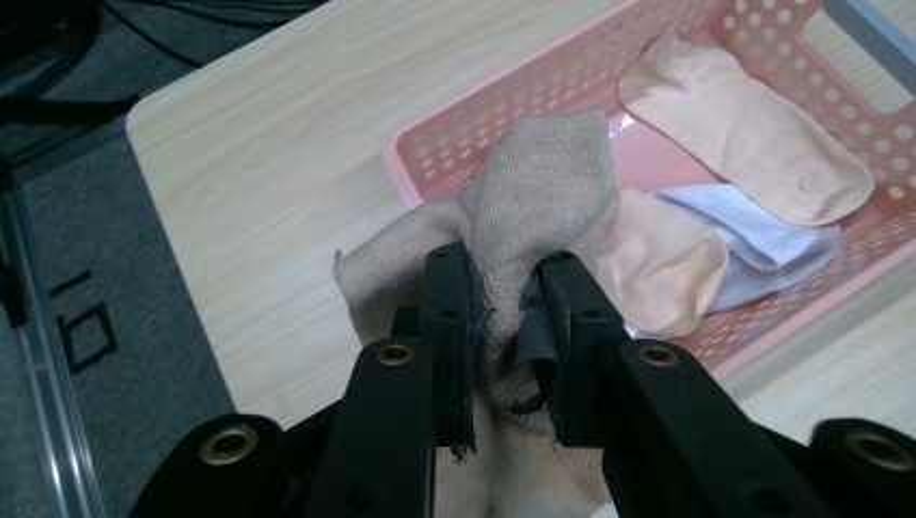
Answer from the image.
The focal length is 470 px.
Prompt: Which of the white cloth at 780,251 and the beige cloth at 688,91 is at the front, depth-wise?
Response: The nearer one is the white cloth.

